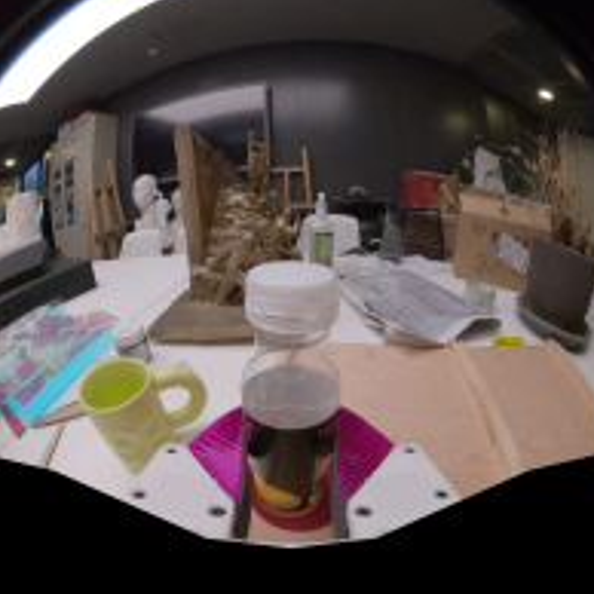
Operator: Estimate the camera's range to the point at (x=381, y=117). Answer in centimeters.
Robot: 193.4 cm from the camera.
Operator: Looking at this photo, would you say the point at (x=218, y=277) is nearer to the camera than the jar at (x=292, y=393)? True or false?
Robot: False.
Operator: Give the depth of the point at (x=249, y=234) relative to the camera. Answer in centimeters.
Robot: Roughly 44.2 cm from the viewpoint.
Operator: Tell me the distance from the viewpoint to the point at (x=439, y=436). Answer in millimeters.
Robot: It's roughly 231 mm from the lens.
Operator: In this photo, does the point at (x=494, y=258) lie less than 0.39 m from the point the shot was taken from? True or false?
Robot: False.
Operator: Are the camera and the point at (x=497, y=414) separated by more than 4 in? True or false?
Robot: True.
